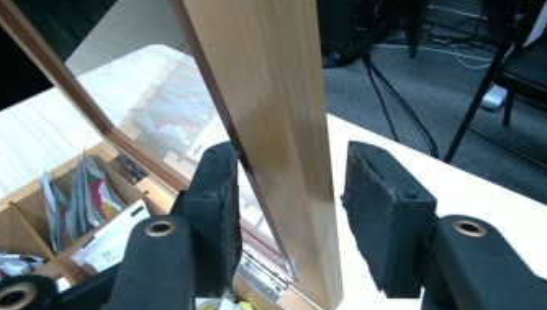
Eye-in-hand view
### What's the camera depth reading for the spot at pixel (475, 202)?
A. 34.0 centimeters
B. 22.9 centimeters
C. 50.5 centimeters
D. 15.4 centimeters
A.

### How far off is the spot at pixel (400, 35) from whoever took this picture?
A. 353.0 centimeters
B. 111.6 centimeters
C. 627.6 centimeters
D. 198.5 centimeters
D.

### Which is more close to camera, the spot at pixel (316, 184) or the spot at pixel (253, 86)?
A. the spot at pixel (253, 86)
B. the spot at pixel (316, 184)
A.

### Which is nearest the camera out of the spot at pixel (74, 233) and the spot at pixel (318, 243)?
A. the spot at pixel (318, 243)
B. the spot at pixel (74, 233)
A.

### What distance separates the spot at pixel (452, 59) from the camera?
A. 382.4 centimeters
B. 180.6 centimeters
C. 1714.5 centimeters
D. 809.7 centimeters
B.

